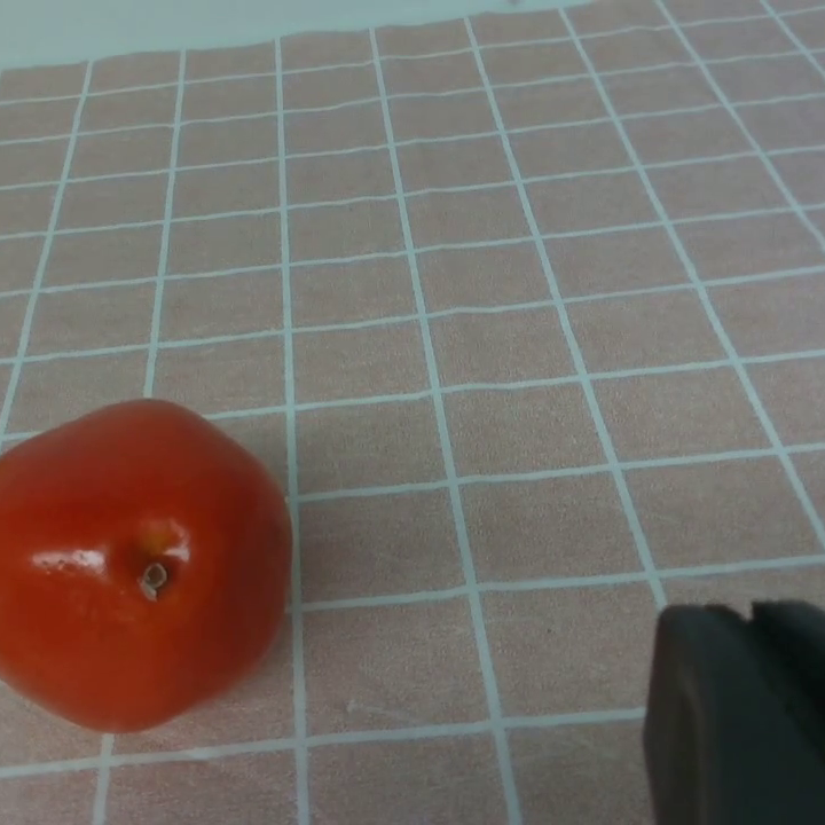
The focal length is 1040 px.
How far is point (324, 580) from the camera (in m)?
0.294
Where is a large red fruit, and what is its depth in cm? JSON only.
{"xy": [125, 523], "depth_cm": 21.8}
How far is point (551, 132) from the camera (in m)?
0.449
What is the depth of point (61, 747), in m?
0.264
